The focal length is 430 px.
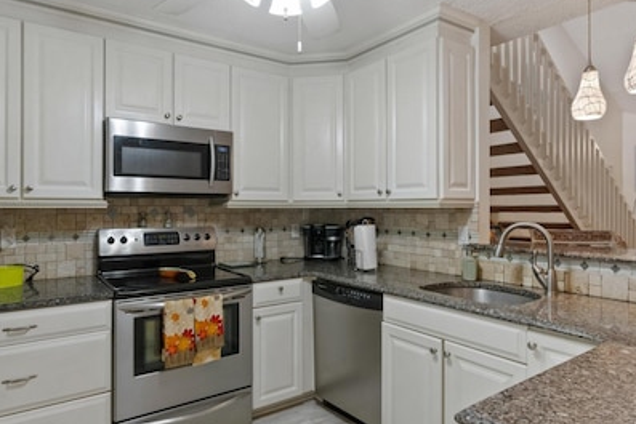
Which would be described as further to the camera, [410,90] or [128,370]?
[410,90]

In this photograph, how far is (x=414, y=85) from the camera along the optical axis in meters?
2.55

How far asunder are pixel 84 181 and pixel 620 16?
4.92 m

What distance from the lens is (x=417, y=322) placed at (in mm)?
2104

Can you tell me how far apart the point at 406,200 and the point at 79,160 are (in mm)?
1820

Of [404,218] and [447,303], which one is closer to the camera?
[447,303]

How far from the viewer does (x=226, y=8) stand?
2.32 m

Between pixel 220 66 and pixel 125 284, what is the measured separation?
4.73 ft

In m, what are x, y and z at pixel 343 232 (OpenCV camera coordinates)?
(0.18, 0.16, 3.28)

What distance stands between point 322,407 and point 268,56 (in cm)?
232

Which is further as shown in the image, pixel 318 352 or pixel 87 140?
pixel 318 352

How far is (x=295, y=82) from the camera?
302 centimetres

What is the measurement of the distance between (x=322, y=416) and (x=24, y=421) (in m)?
1.56

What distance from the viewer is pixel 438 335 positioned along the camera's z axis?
2.01 metres

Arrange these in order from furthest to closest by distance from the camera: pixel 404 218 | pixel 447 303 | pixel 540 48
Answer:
pixel 540 48 > pixel 404 218 > pixel 447 303

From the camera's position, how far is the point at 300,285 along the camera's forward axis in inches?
107

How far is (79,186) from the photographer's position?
2215 millimetres

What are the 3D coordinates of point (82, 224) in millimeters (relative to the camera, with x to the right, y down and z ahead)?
(-1405, 77, 2502)

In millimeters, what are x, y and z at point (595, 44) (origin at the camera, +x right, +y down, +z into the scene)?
(3019, -1842, 4951)

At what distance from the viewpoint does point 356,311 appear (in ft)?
7.98

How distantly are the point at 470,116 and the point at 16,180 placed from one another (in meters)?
2.44

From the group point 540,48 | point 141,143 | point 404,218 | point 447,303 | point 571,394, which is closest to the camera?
point 571,394

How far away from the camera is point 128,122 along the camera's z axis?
2.32m
